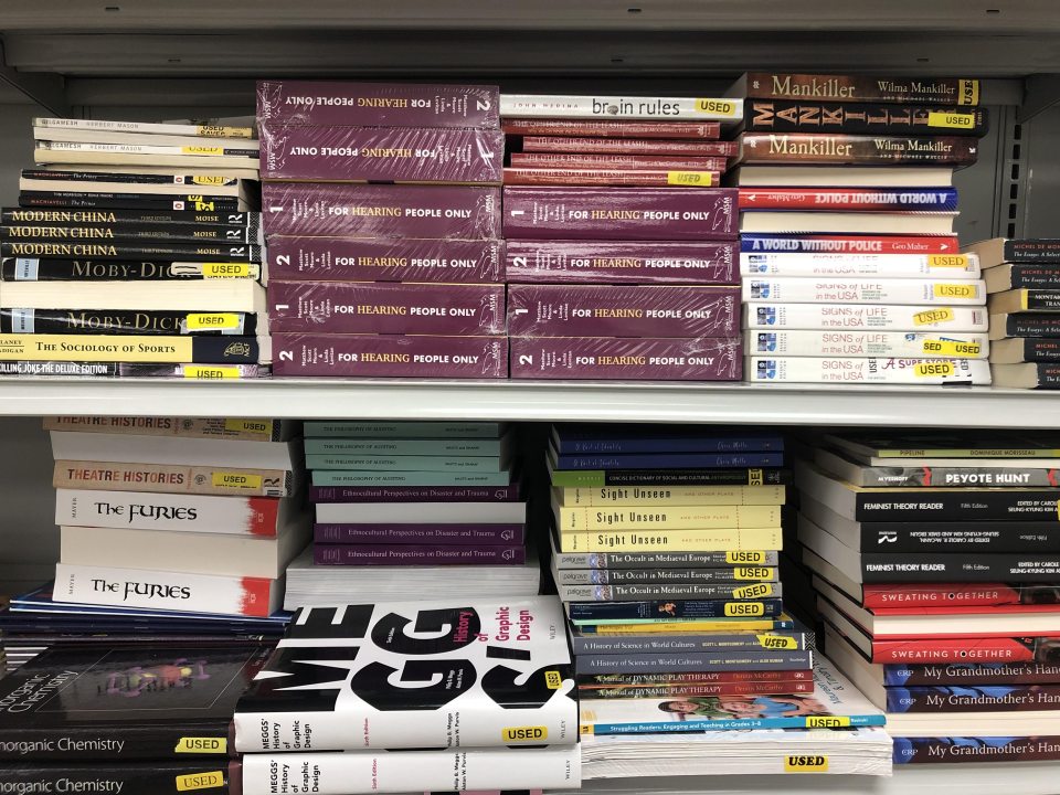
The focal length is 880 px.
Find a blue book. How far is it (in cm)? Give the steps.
Location: (658, 440)
Opposite edges: (552, 437), (782, 442)
Size in the image = √((782 − 552)² + (442 − 437)²) = 230 px
Physical size ≈ 22.0 cm
Distance from the camera = focal length × physical size ÷ size in the image = 880 × 22.0 ÷ 230 = 84.2 cm
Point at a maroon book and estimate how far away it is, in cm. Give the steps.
Location: (382, 154)
Opposite edges: (263, 151), (504, 156)
Size in the image = √((504 − 263)² + (156 − 151)²) = 241 px
Physical size ≈ 22.3 cm
Distance from the camera = focal length × physical size ÷ size in the image = 880 × 22.3 ÷ 241 = 81.4 cm
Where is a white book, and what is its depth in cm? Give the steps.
Location: (183, 549)
Opposite edges: (60, 547), (300, 551)
Size in the image = √((300 − 60)² + (551 − 547)²) = 240 px
Physical size ≈ 24.3 cm
Distance from the camera = focal length × physical size ÷ size in the image = 880 × 24.3 ÷ 240 = 89.1 cm
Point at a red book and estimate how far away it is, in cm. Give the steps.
Location: (628, 147)
Opposite edges: (522, 142), (739, 149)
Size in the image = √((739 − 522)² + (149 − 142)²) = 217 px
Physical size ≈ 20.5 cm
Distance from the camera = focal length × physical size ÷ size in the image = 880 × 20.5 ÷ 217 = 83.1 cm
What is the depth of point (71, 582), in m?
0.89
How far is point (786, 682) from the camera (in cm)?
81.5
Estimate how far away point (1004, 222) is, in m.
1.05
